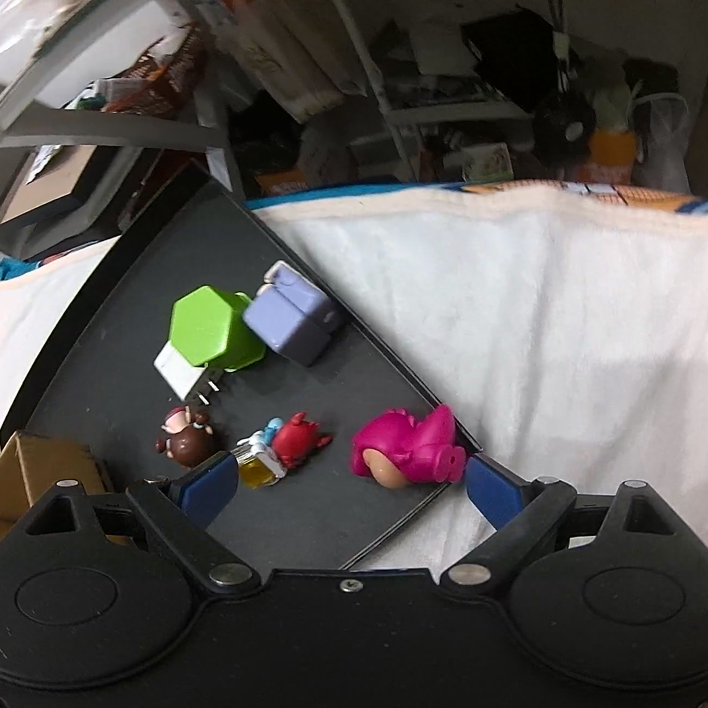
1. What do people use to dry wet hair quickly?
A hair dryer
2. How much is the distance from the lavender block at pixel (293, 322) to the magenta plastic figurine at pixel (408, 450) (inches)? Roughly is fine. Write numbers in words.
Four inches
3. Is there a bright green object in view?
Yes, there is.
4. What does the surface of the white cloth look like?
It looks plain, with soft wrinkles and folds.
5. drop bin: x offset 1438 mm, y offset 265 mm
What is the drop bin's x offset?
The drop bin's x offset is 1438 mm.
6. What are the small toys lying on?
They are lying on a black tray with raised edges.
